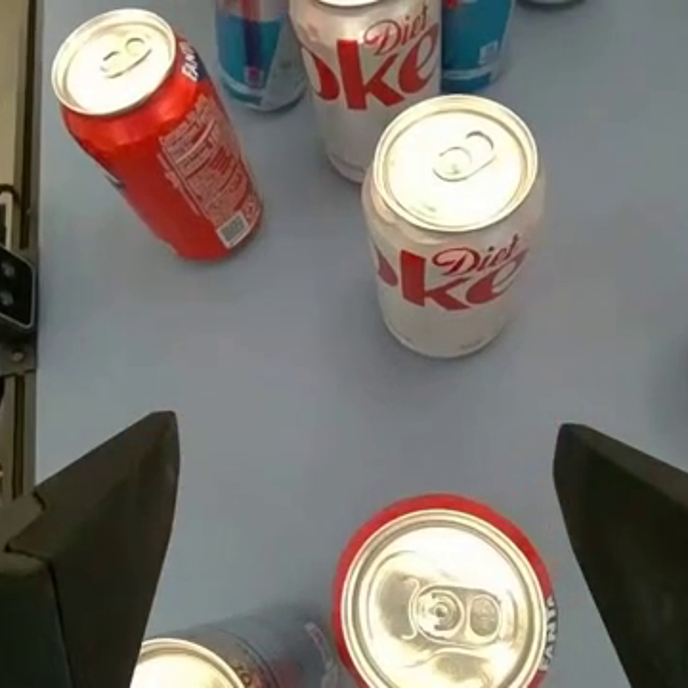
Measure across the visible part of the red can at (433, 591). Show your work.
Real span ~ 5.9 cm
Endpoints: (333, 591), (551, 591)
Span in pixels = 551 - 333 = 218 px
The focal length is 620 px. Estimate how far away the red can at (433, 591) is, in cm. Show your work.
Depth = focal length * real span / span in pixels = 620 * 5.9 / 218 = 16.8 cm
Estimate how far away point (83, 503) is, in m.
0.071
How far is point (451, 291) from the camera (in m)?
0.231
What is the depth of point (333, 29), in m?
0.251
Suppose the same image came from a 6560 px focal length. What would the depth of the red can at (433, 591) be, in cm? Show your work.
Depth = focal length * real span / span in pixels = 6560 * 5.9 / 218 = 177.5 cm
